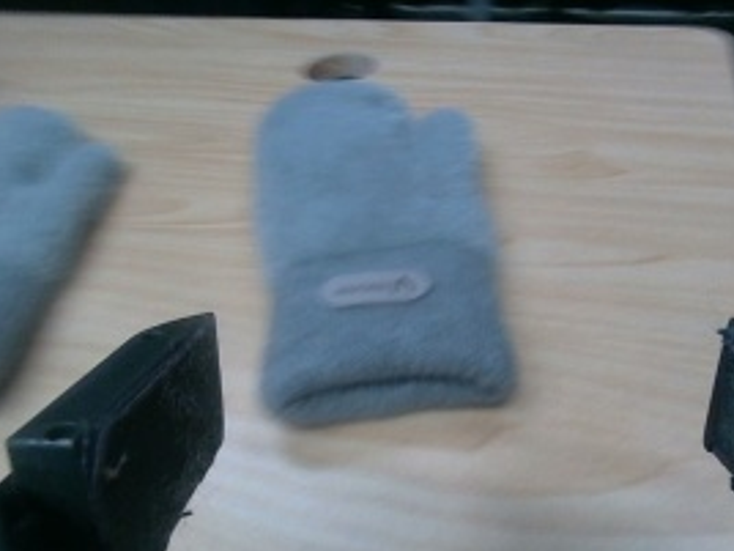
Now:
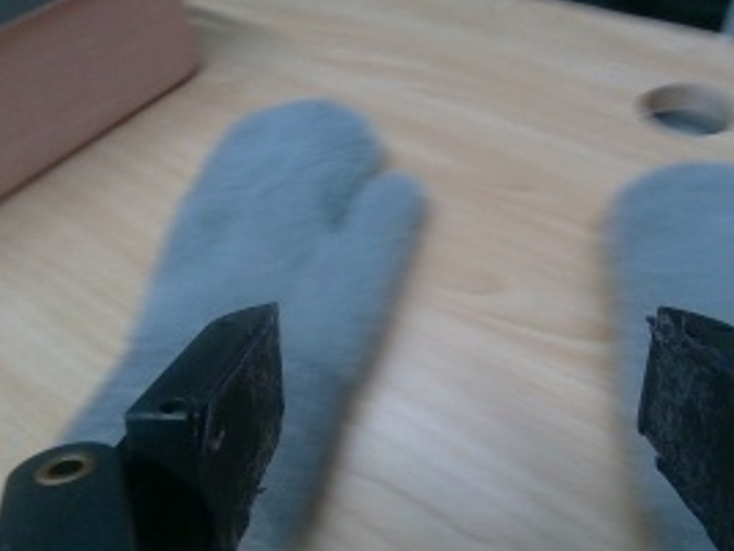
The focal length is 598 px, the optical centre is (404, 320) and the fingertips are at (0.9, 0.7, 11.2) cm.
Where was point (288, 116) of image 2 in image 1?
out of view
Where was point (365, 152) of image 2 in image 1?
[62, 136]
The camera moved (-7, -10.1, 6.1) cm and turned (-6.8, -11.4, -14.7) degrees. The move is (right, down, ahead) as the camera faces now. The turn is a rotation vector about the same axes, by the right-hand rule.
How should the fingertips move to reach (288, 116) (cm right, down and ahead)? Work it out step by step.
Match in image 1: out of view, so can't triangulate
Depth by eye ≈ 28.7 cm
Right of the camera = (x − centre x) × depth ÷ focal length = (288 − 404) × 28.7 ÷ 598 = -5.6 cm
Down from the camera = (y − centre y) × depth ÷ focal length = (116 − 320) × 28.7 ÷ 598 = -9.8 cm
From the fingertips = (right, down, depth) − fingertips = (-5.6, -9.8, 28.7) − (0.9, 0.7, 11.2) = (-6.5, -10.5, 17.5) cm
Would the fingertips close on that exact spot? no
